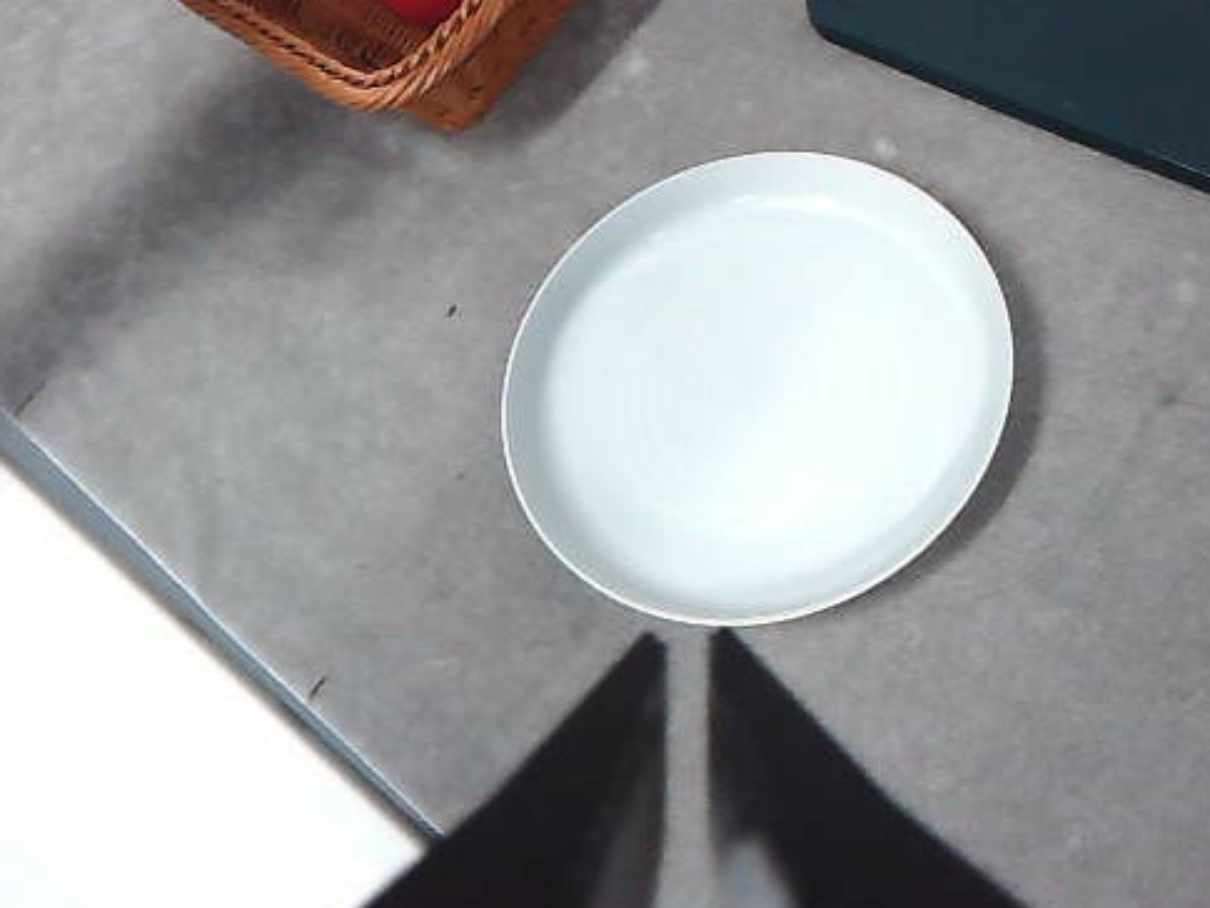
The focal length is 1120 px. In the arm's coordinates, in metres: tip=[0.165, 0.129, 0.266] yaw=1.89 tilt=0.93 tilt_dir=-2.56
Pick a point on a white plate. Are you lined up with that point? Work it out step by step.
White plate: at (759, 377)
Spot straight below the gripper: (953, 898)
Error right in the picture ≈ -0.048 m
Error up in the picture ≈ 0.175 m
Picture right, in the arm's axes = (cos(yaw), sin(yaw)) = (cos(1.89), sin(1.89)) = (-0.314, 0.949)
Picture up, in the arm's axes = (-sin(yaw), cos(yaw)) = (-0.949, -0.314)
Move = error right × picture right + error up × picture up = -0.048 × (-0.314, 0.949) + 0.175 × (-0.949, -0.314) = (-0.151, -0.101) m
Goal = tip + move = (0.165, 0.129) + (-0.151, -0.101) = (0.014, 0.028) m
Distance to move = √((-0.151)² + (-0.101)²) = 0.182 m
Lined up (within 0.02 m)? 0.182 ≥ 0.02, so no
